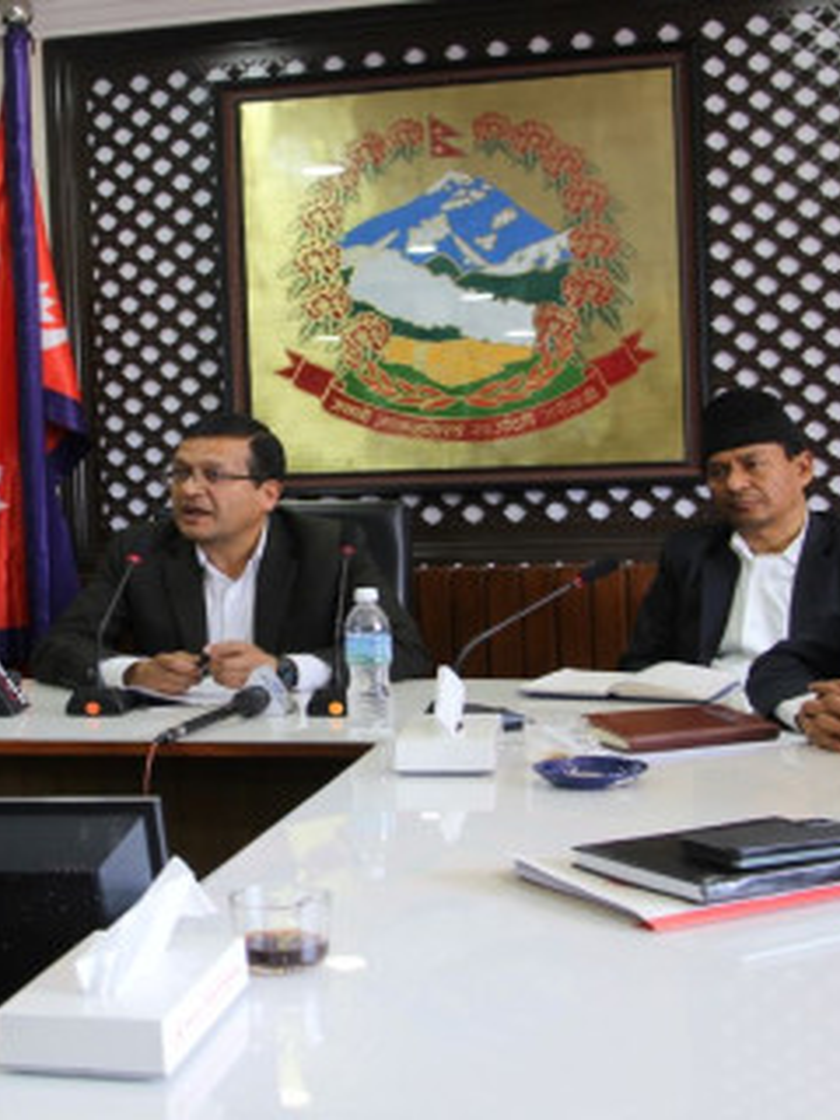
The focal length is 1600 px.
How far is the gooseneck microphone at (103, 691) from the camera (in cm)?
270.1
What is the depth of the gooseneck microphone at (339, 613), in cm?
273.4
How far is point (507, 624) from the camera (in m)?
2.348
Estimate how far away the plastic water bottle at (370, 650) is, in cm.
253.5
